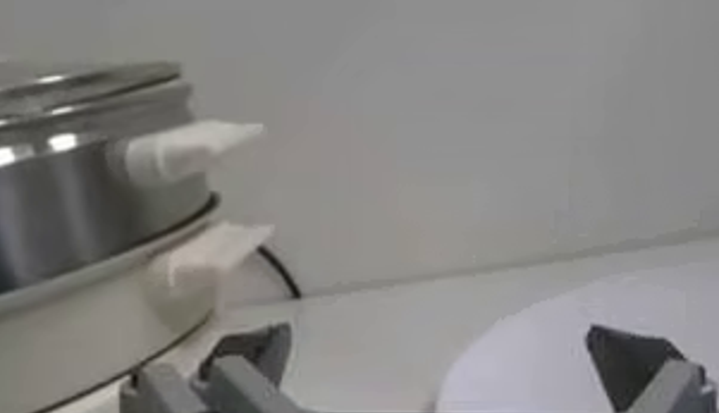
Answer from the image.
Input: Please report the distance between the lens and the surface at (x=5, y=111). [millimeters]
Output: Approx. 351 mm.
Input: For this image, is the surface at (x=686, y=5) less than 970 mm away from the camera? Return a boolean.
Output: True
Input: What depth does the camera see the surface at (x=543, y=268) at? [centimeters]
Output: Approx. 69.7 cm.
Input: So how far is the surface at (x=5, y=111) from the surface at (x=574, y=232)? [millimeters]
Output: Approx. 494 mm.
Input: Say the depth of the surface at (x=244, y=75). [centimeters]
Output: Approx. 66.5 cm.
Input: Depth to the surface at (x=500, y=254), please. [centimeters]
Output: Approx. 70.8 cm.
